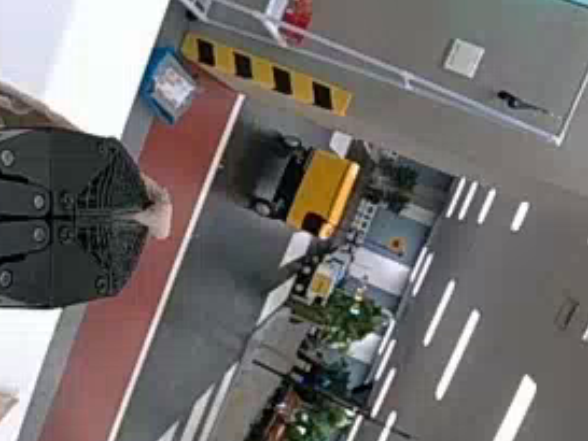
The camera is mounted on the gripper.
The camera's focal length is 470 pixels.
Depth comparison of pixel (192, 207) and pixel (270, 121): the farther is pixel (270, 121).
The z-distance from the camera to pixel (250, 231) is 4.57 m.
In the real scene, pixel (158, 399) and pixel (270, 121) are separated by 2.48 m, point to point.
Depth-wise, of pixel (390, 203) and pixel (515, 431), the nearer is pixel (515, 431).
A straight line from pixel (515, 431) to pixel (222, 39) would be 3.52 m long.
The camera sees pixel (222, 39) at a depth of 2.02 m.
The distance between the camera and pixel (158, 399) comes out to 3.89 m.
